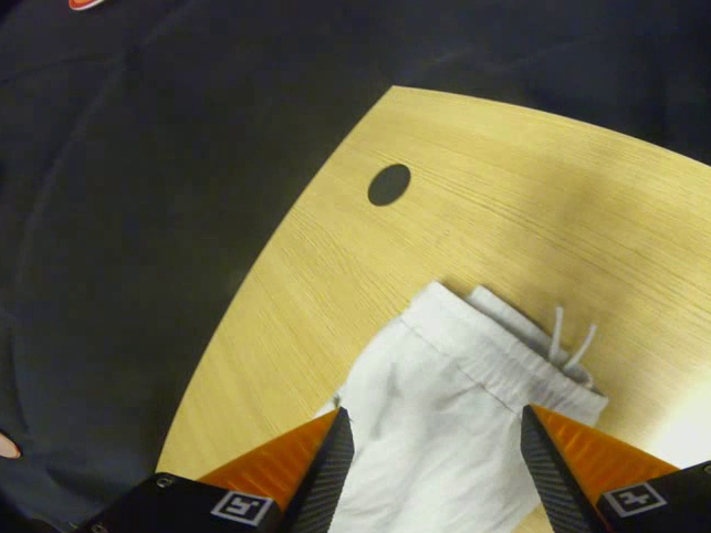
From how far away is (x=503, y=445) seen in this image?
18.9 cm

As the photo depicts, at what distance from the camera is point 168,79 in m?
0.253

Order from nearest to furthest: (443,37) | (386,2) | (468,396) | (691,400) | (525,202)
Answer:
(691,400)
(468,396)
(525,202)
(386,2)
(443,37)

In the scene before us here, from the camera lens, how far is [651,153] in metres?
0.191

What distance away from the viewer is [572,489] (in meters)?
0.062

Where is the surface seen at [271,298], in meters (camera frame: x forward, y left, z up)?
(0.431, 0.106, -0.044)

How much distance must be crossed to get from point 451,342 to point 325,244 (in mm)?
211

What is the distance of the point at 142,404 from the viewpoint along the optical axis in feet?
1.526

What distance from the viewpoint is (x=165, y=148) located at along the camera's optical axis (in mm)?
301

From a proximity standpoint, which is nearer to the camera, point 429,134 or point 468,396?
point 468,396

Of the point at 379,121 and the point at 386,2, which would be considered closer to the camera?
the point at 386,2

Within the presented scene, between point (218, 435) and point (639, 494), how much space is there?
1.654 ft

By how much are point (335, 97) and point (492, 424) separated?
0.429m

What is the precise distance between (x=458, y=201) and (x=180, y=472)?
0.674 meters

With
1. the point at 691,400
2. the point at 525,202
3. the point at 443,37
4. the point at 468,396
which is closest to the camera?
the point at 691,400

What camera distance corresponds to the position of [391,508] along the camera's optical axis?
8.77 inches

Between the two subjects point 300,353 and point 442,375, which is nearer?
point 442,375

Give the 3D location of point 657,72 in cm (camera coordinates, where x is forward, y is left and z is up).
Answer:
(33.1, -47.2, 37.7)

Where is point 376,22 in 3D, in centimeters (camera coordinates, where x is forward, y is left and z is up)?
(33.6, -0.6, 33.8)

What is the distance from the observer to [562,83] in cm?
41.2

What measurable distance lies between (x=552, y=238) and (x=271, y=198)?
34.0 centimetres

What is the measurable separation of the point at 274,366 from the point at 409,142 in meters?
0.327

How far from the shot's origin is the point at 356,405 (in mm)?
278
